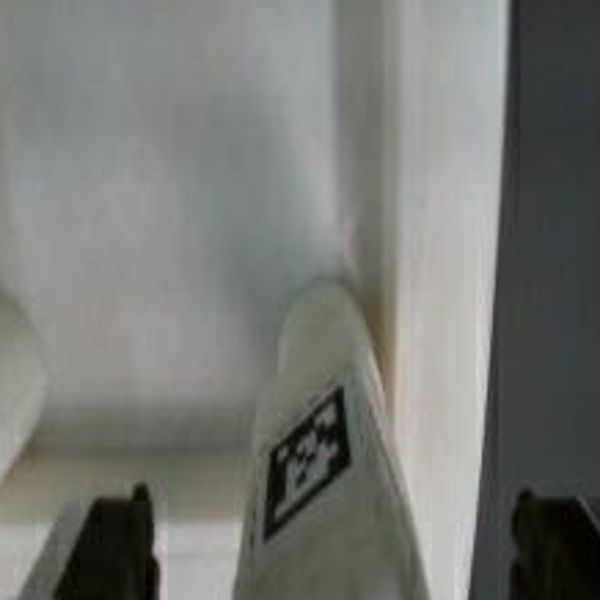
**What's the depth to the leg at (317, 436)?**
96 mm

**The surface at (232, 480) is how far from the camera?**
146 mm

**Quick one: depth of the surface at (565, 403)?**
159 mm

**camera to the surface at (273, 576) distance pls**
79 mm

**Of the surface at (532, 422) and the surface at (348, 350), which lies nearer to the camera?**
The surface at (348, 350)

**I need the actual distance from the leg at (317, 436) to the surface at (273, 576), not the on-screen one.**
22 mm

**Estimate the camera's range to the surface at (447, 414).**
129 mm

